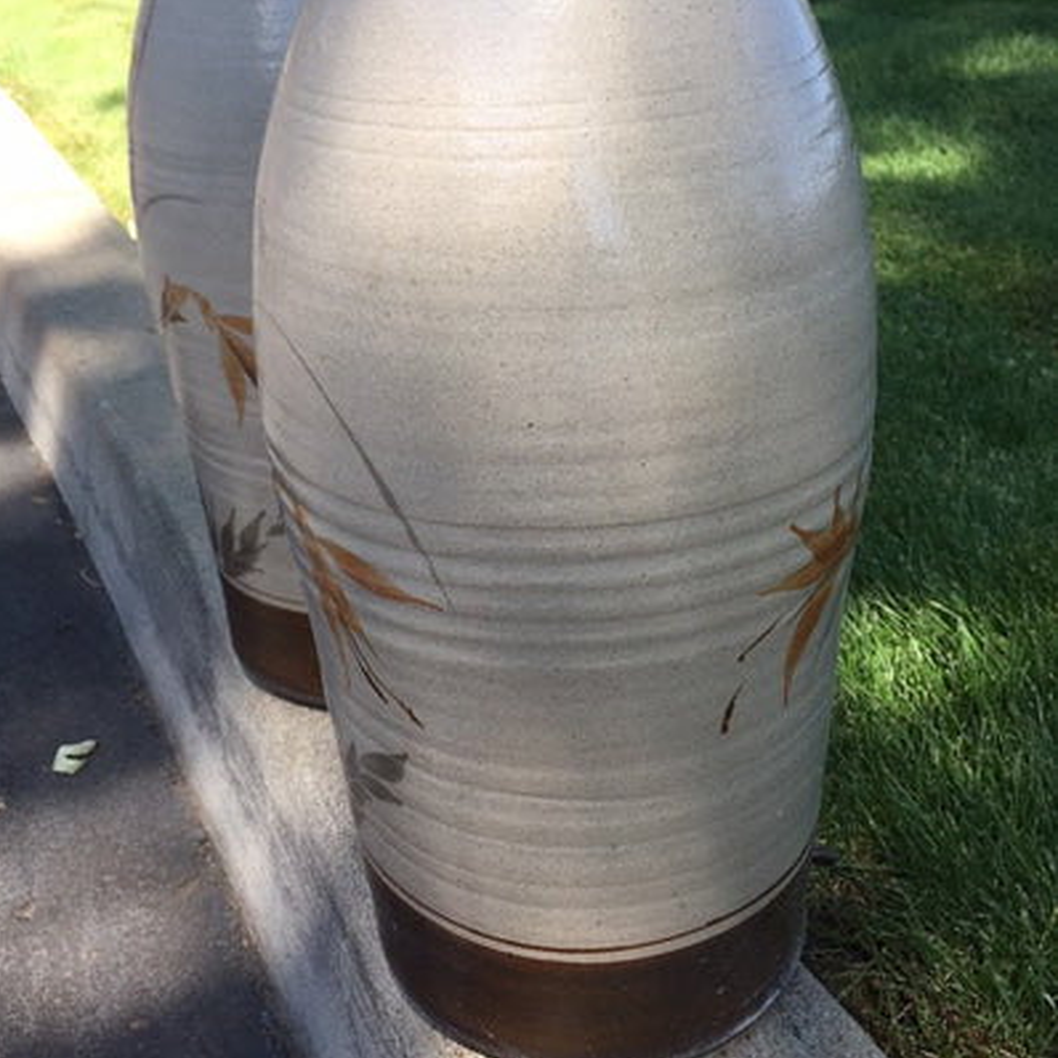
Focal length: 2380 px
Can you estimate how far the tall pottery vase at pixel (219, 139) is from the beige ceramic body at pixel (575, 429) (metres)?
Roughly 0.328 metres in a straight line.

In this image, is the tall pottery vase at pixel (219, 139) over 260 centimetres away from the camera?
no

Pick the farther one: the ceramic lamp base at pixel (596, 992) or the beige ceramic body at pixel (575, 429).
It's the ceramic lamp base.

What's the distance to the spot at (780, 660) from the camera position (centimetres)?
The depth is 93.7 centimetres.

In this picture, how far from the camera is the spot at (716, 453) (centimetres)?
Looks like 87.3 centimetres.

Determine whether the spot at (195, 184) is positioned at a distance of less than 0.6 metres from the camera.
no

